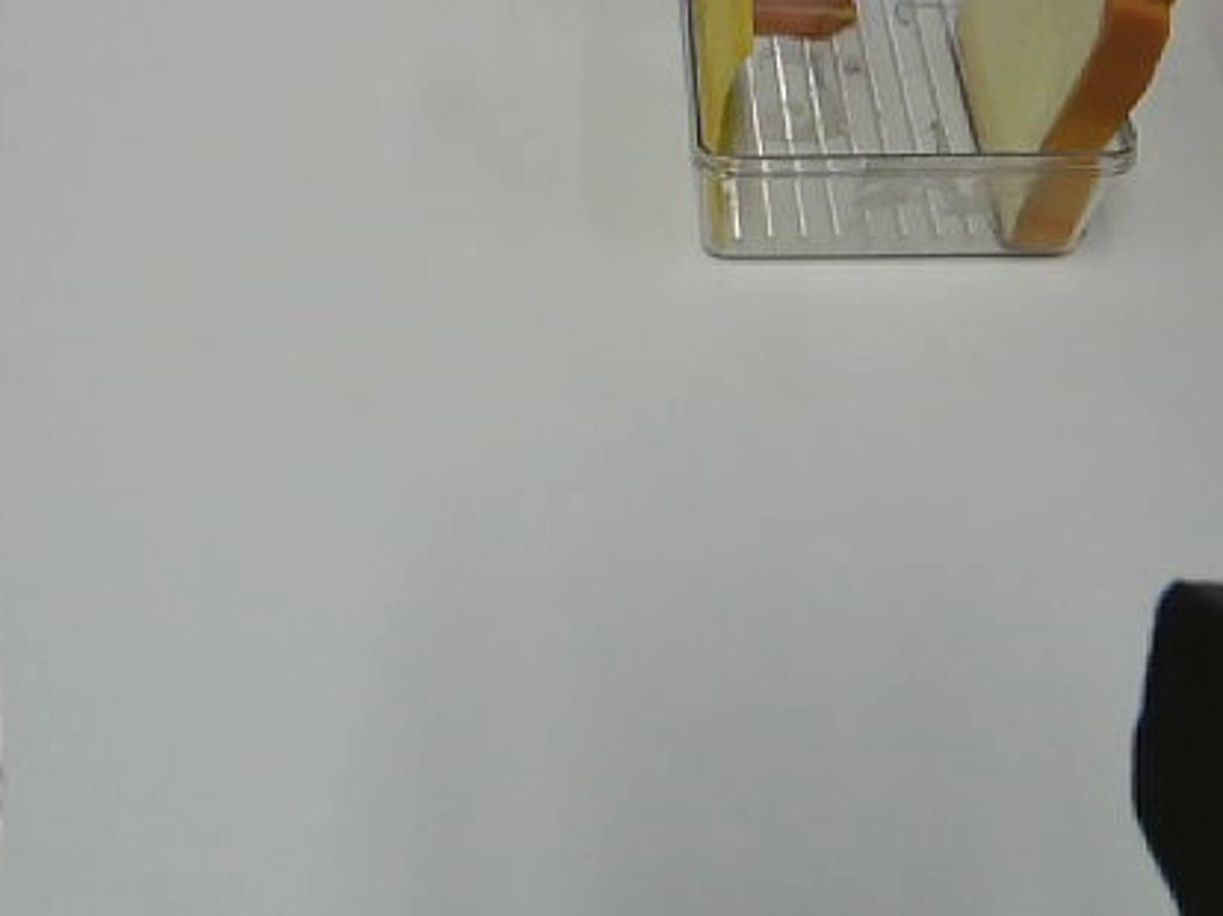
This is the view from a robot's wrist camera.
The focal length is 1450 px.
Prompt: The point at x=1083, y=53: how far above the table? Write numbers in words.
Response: eight centimetres

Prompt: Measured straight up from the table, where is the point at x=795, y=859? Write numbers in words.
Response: zero centimetres

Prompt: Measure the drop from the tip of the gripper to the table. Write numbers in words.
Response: twenty-four centimetres

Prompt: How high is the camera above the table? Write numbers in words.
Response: thirty-five centimetres

